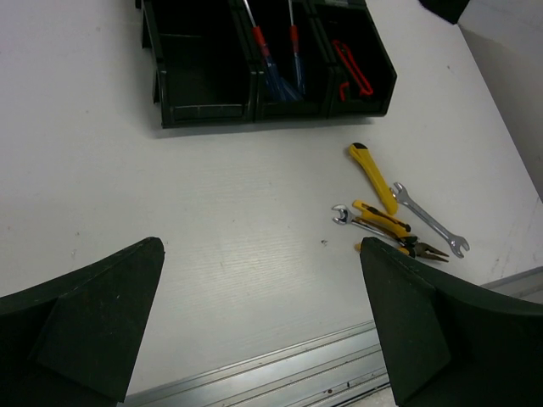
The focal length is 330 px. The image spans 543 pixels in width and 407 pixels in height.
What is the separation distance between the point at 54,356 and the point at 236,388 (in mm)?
321

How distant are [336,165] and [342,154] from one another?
2.5 centimetres

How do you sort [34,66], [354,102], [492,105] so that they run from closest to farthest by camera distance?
1. [34,66]
2. [354,102]
3. [492,105]

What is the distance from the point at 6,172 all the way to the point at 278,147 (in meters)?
0.322

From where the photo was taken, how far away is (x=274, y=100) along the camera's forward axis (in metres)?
0.481

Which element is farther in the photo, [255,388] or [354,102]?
[354,102]

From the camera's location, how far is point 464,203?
0.582 m

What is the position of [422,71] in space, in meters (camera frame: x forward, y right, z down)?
(0.671, 0.305, -0.278)

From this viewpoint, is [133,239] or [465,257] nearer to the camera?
[133,239]

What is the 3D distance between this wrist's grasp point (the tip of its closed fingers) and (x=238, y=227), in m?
0.269

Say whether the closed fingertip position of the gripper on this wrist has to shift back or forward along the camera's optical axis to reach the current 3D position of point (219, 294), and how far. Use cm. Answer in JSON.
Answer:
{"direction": "forward", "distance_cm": 23.1}

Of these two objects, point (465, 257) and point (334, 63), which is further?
point (465, 257)

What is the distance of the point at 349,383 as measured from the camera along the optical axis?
40.3 cm

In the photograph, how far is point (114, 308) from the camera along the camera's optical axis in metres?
0.105

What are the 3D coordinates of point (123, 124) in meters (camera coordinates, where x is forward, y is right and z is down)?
(0.406, -0.186, -0.103)

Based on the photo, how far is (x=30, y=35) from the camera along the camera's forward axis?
0.401 meters

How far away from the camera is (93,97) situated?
1.324 feet

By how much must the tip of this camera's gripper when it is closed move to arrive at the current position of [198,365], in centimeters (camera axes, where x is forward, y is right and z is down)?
(20.0, -7.4, 15.1)

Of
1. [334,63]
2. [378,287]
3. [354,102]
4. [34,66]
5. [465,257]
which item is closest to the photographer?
[378,287]

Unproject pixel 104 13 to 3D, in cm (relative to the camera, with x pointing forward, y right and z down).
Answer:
(44.9, -23.2, -26.7)

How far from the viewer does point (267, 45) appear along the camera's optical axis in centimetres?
49.9

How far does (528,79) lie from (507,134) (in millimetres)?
137

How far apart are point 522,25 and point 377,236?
0.292 meters

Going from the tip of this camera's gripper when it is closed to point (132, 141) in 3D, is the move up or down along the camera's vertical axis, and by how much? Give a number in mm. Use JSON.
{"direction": "up", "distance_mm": 98}

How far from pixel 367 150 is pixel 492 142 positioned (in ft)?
1.128

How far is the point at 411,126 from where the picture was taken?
59.9cm

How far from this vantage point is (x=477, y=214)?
1.923 feet
